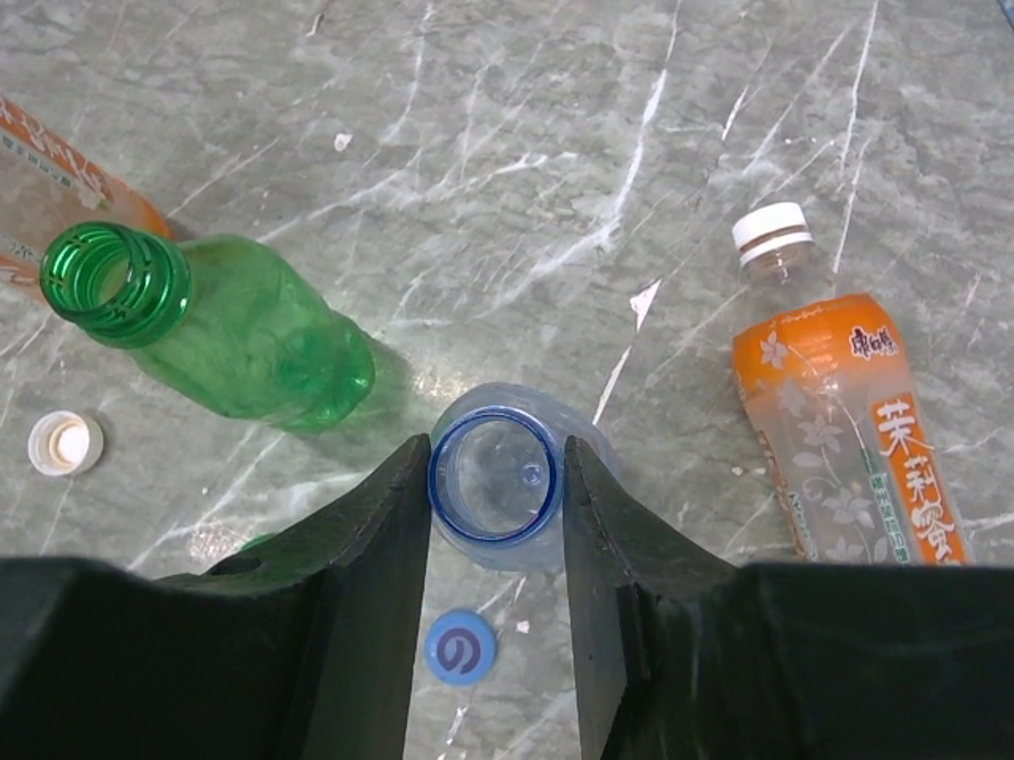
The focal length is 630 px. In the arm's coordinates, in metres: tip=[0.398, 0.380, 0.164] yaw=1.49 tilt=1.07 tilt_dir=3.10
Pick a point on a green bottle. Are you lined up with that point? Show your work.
Green bottle: pixel (213, 315)
Going straight down, the gripper lands at: (529, 476)
Error right in the picture ≈ -0.084 m
Error up in the picture ≈ 0.040 m
Picture right, in the arm's axes = (cos(yaw), sin(yaw)) = (cos(1.49), sin(1.49)) = (0.081, 0.997)
Picture up, in the arm's axes = (-sin(yaw), cos(yaw)) = (-0.997, 0.081)
Move = error right × picture right + error up × picture up = -0.084 × (0.081, 0.997) + 0.040 × (-0.997, 0.081) = (-0.047, -0.081) m
Target = tip + move = (0.398, 0.380) + (-0.047, -0.081) = (0.351, 0.299) m
Distance to move = √((-0.047)² + (-0.081)²) = 0.094 m
Lined up (within 0.02 m)? 0.094 ≥ 0.02, so no
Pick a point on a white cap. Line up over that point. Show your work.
White cap: pixel (65, 439)
Going straight down, the gripper lands at: (529, 476)
Error right in the picture ≈ -0.228 m
Error up in the picture ≈ 0.016 m
Picture right, in the arm's axes = (cos(yaw), sin(yaw)) = (cos(1.49), sin(1.49)) = (0.081, 0.997)
Picture up, in the arm's axes = (-sin(yaw), cos(yaw)) = (-0.997, 0.081)
Move = error right × picture right + error up × picture up = -0.228 × (0.081, 0.997) + 0.016 × (-0.997, 0.081) = (-0.034, -0.226) m
Target = tip + move = (0.398, 0.380) + (-0.034, -0.226) = (0.364, 0.154) m
Distance to move = √((-0.034)² + (-0.226)²) = 0.229 m
Lined up before the move (within 0.02 m)? 0.229 ≥ 0.02, so no
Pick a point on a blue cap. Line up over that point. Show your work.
Blue cap: pixel (460, 640)
Going straight down, the gripper lands at: (529, 476)
Error right in the picture ≈ -0.031 m
Error up in the picture ≈ -0.073 m
Picture right, in the arm's axes = (cos(yaw), sin(yaw)) = (cos(1.49), sin(1.49)) = (0.081, 0.997)
Picture up, in the arm's axes = (-sin(yaw), cos(yaw)) = (-0.997, 0.081)
Move = error right × picture right + error up × picture up = -0.031 × (0.081, 0.997) + (-0.073) × (-0.997, 0.081) = (0.070, -0.037) m
Target = tip + move = (0.398, 0.380) + (0.070, -0.037) = (0.468, 0.343) m
Distance to move = √(0.070² + (-0.037)²) = 0.079 m
Lined up before the move (within 0.02 m)? 0.079 ≥ 0.02, so no
